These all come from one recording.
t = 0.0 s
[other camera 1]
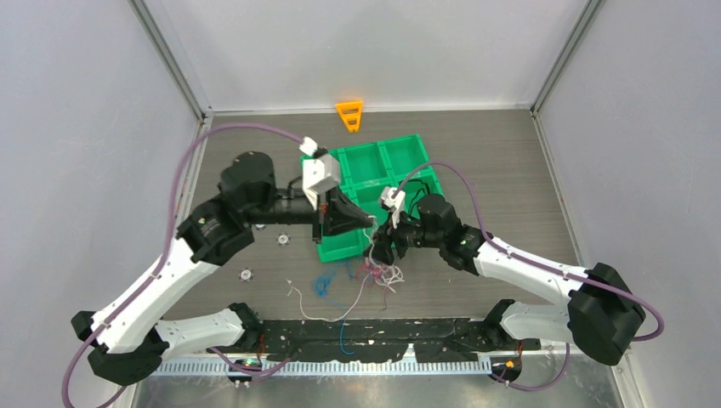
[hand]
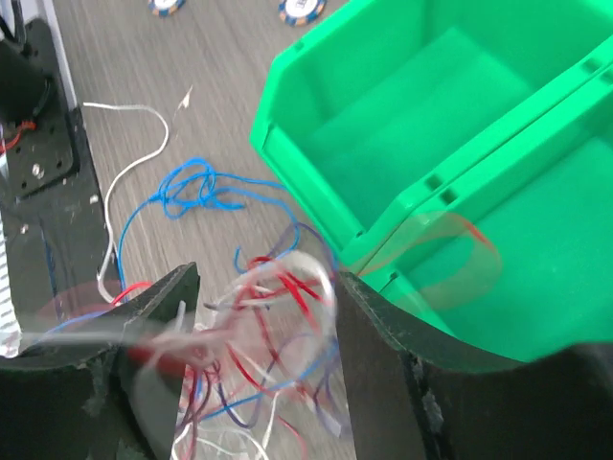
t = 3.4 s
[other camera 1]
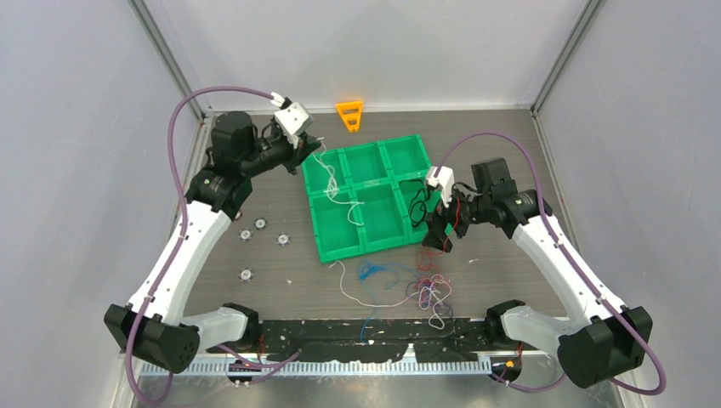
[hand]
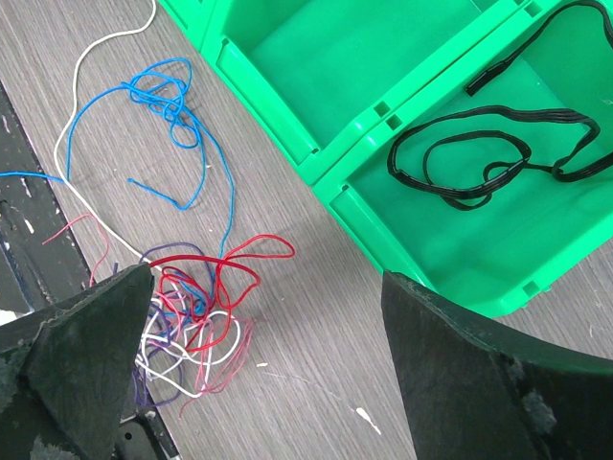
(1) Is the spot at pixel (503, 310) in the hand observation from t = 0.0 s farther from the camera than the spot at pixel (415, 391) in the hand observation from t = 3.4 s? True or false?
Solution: true
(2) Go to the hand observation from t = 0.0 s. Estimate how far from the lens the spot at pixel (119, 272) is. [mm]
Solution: 317
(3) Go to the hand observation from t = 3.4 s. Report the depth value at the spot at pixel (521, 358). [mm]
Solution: 74
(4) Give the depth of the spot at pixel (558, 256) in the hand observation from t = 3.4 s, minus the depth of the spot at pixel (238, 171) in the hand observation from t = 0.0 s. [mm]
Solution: -94
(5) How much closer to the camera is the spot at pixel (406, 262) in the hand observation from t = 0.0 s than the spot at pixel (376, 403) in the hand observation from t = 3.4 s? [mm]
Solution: 81
